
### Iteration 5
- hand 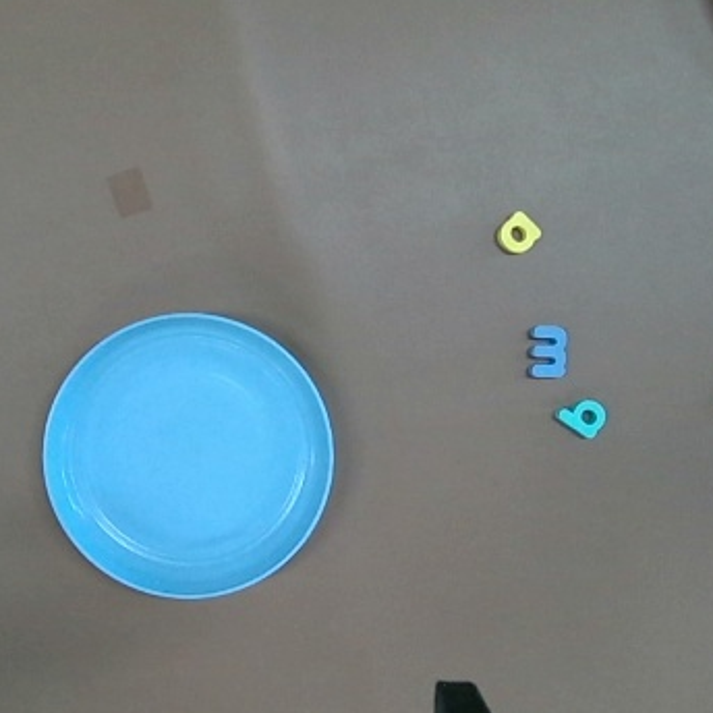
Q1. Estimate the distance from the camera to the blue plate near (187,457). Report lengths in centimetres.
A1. 56.9


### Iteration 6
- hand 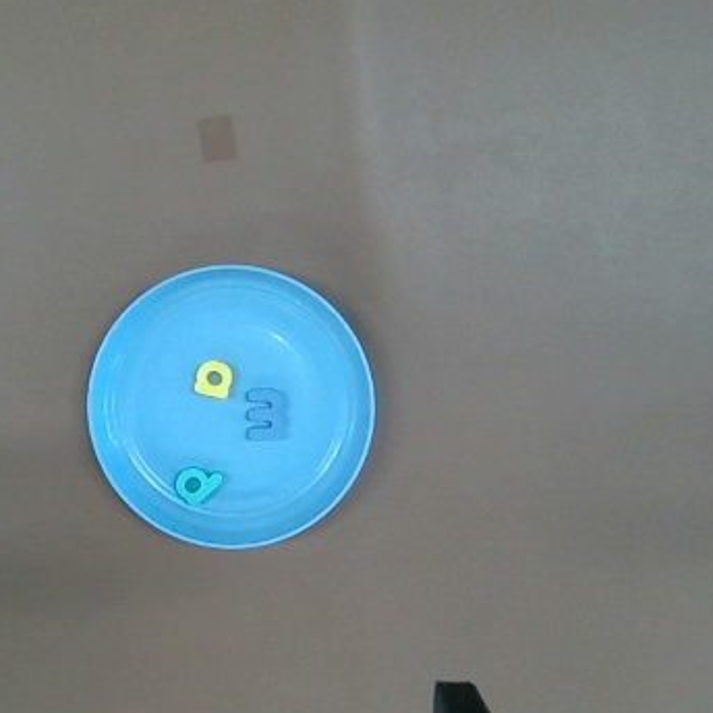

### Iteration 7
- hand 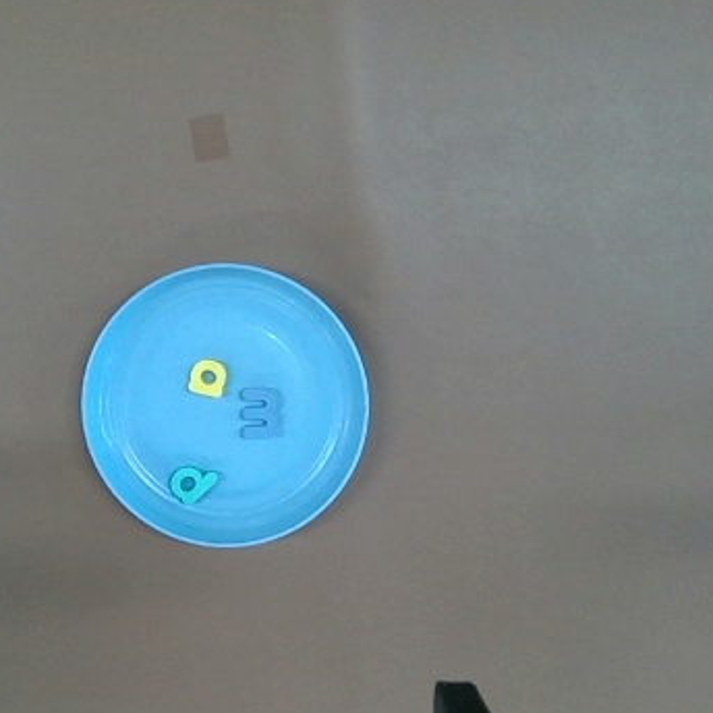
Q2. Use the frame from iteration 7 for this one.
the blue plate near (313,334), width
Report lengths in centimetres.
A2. 20.0

